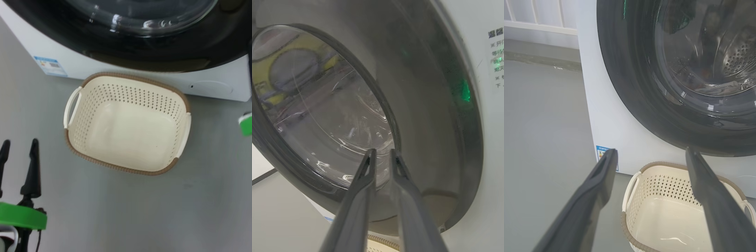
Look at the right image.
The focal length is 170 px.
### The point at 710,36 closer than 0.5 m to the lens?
Yes.

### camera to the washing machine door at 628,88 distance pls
0.340 m.

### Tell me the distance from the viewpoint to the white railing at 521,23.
1.008 m.

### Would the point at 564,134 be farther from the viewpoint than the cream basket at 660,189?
Yes.

